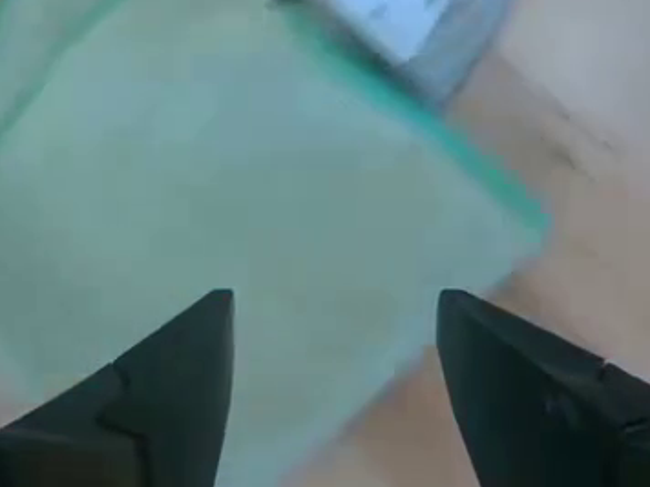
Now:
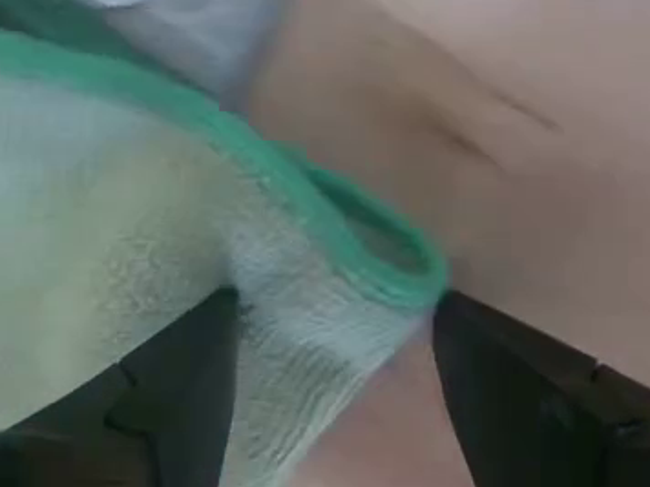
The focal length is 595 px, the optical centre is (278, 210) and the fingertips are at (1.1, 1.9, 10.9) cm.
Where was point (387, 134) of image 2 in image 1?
[520, 146]
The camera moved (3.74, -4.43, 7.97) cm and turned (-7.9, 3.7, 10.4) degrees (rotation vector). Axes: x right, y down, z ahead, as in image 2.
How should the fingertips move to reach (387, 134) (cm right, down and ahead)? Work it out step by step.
In image 1: (520, 146)
Lens distortion: small
Without the rotation = (520, 146) rotated by (7.9, -3.7, -10.4) degrees = (460, 24)
Parallax in y = 24 - 134 = -110 px
Pixels from centre = 24 - 210 = -186 px
Depth = (focal length · move down - pixels from centre · move ahead) / parallax = (595 · (-4.43) - (-186) · 7.97) / (-110) = (-2635.85 - (-1482.42)) / (-110) = -1153.43 / (-110) = 10.5 cm
Right of the camera = (x - centre x) · depth / focal length = (387 - 278) · 10.5 / 595 = 1.9 cm
Down from the camera = (y - centre y) · depth / focal length = (134 - 210) · 10.5 / 595 = -1.3 cm
From the fingertips = (right, down, depth) - fingertips = (1.9, -1.3, 10.5) - (1.1, 1.9, 10.9) = (0.8, -3.2, -0.4) cm
Is that point where the fingertips would close? no
